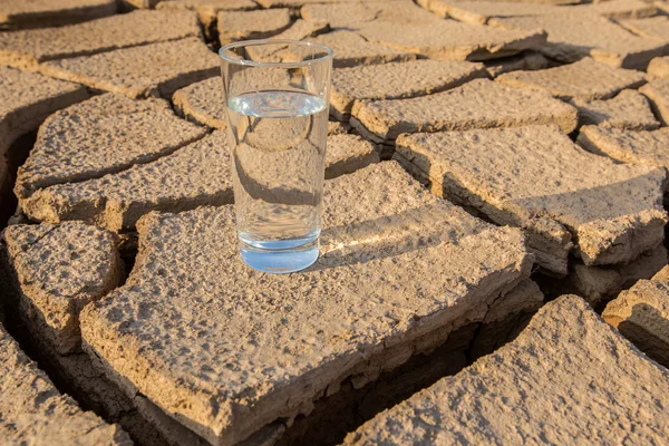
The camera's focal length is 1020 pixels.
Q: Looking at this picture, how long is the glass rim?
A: Approximately 71 mm
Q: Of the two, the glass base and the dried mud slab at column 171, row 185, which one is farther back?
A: The dried mud slab
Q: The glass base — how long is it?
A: Approximately 49 mm
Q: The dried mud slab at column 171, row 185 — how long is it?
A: Approximately 270 mm
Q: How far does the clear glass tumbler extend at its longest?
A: Approximately 148 mm
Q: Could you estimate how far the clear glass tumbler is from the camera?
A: Approximately 640 mm
